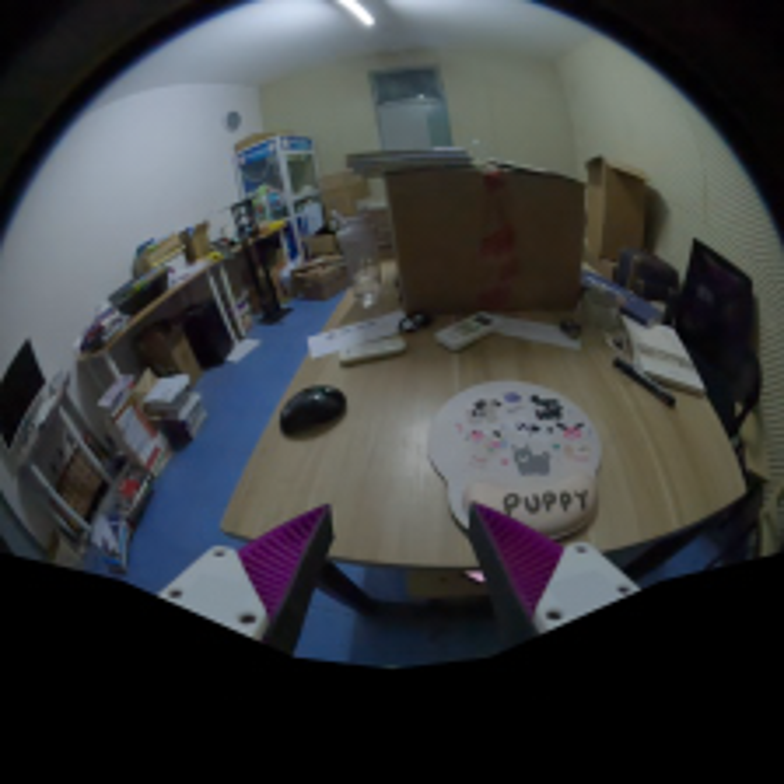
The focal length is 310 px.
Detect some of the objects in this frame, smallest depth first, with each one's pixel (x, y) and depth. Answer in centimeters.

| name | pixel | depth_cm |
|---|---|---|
| white puppy mouse pad | [530, 453] | 33.9 |
| black pen | [638, 376] | 40.1 |
| black computer mouse | [306, 411] | 42.1 |
| stacked books | [369, 166] | 47.1 |
| large cardboard box | [470, 239] | 52.9 |
| white remote control | [393, 344] | 54.7 |
| white remote control | [481, 323] | 56.6 |
| white paper sheet | [509, 327] | 57.7 |
| white paper sheet | [334, 341] | 61.8 |
| clear plastic cup | [369, 271] | 68.5 |
| large cardboard box | [166, 351] | 169.8 |
| large cardboard box | [323, 278] | 264.8 |
| large cardboard box | [344, 190] | 274.6 |

